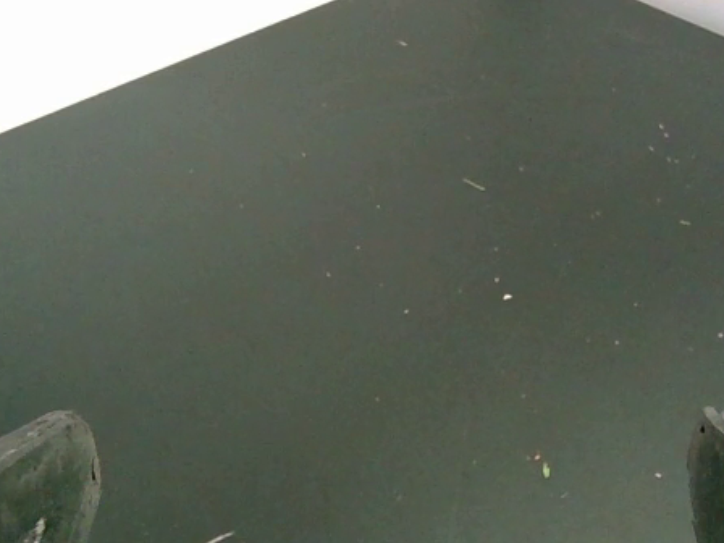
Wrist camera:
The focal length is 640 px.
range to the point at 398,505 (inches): 15.7
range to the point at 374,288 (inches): 19.9
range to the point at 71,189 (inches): 23.3
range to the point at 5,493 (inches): 3.1
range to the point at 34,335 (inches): 19.3
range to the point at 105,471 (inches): 16.5
